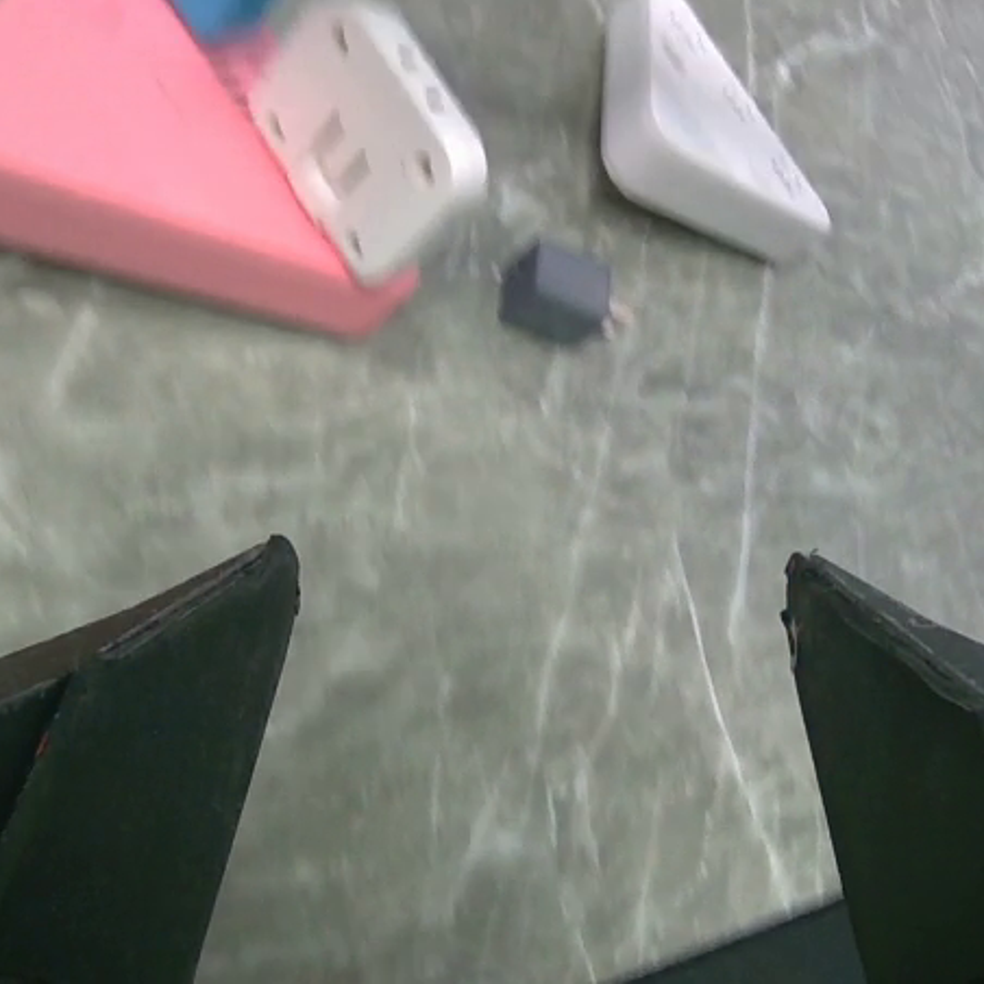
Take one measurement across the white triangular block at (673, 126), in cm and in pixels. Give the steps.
Actual size ≈ 13.1 cm
Edges: (608, 31), (764, 260)
Size in pixels = √((764 − 608)² + (260 − 31)²) = 277 px
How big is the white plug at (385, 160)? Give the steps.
Actual size ≈ 6.7 cm
Edges: (294, 23), (436, 237)
Size in pixels = √((436 − 294)² + (237 − 23)²) = 257 px
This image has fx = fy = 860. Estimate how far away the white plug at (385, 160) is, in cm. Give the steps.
Distance from the camera = focal length × actual size / size in pixels = 860 × 6.7 / 257 = 22.4 cm
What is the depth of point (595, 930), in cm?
27.5
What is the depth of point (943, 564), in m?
0.45
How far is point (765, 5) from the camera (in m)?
0.52
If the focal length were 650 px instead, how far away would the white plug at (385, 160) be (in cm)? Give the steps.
Distance from the camera = focal length × actual size / size in pixels = 650 × 6.7 / 257 = 16.9 cm
